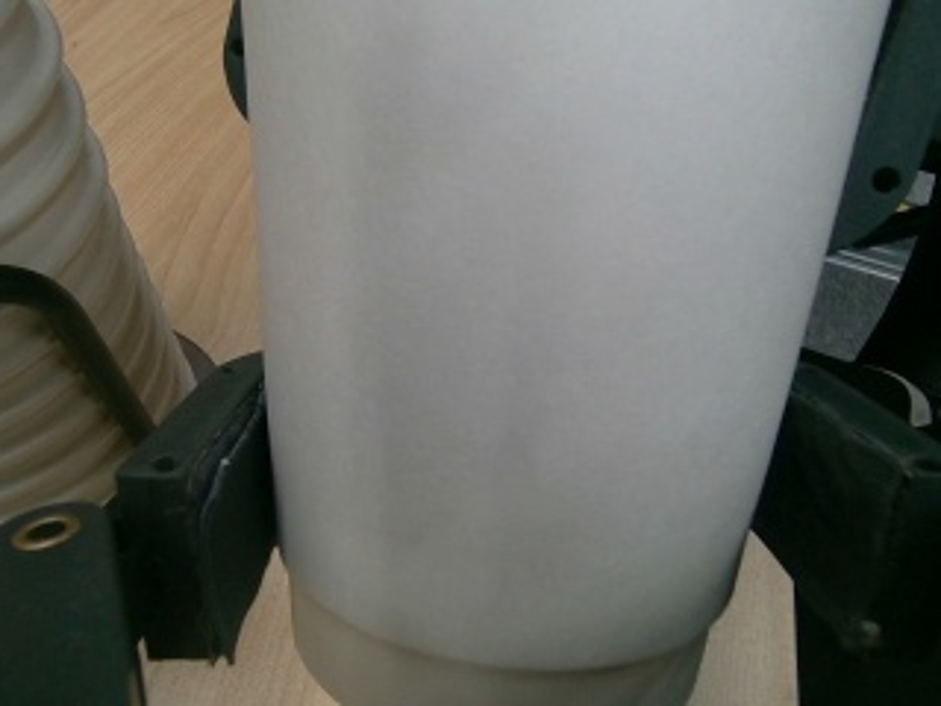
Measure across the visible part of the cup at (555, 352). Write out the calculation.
Real span ≈ 5.8 cm
Opposite edges: (266, 352), (798, 352)
Apparent span = 798 − 266 = 532 px
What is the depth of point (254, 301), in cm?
25.7
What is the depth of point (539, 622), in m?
0.067
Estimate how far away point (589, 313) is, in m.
0.056
